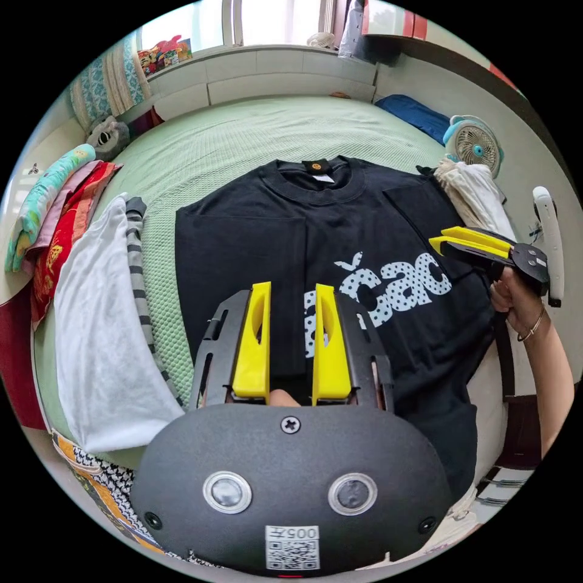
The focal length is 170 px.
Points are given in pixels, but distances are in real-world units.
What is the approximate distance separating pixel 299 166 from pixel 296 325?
10.50 inches

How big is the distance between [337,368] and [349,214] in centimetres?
22.9

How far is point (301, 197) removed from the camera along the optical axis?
233mm

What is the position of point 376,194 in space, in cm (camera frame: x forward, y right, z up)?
(24.4, 14.2, 17.4)

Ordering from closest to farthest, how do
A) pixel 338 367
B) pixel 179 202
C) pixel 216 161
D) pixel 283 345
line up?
pixel 338 367, pixel 283 345, pixel 179 202, pixel 216 161

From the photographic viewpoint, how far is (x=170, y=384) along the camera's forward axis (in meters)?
0.146

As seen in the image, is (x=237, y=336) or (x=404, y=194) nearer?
(x=237, y=336)

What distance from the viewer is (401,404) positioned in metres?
0.149

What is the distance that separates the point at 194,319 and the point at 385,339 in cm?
21.8

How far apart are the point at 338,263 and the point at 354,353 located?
0.148m

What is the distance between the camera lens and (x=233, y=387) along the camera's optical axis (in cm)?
6.2

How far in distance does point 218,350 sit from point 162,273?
18.5 cm

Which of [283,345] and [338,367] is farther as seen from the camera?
[283,345]

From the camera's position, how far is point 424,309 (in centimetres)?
18.5

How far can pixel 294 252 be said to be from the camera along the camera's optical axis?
20.6 cm

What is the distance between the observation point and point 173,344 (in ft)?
0.539

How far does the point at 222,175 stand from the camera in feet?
0.815

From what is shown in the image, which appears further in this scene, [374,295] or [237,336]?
[374,295]

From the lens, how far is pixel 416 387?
0.151 metres

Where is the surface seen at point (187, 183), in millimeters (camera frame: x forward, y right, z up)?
(240, -199, 209)

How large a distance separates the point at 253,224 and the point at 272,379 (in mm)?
192

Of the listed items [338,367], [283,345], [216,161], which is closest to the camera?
[338,367]

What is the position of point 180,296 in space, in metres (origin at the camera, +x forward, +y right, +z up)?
(0.175, -0.135, -0.001)
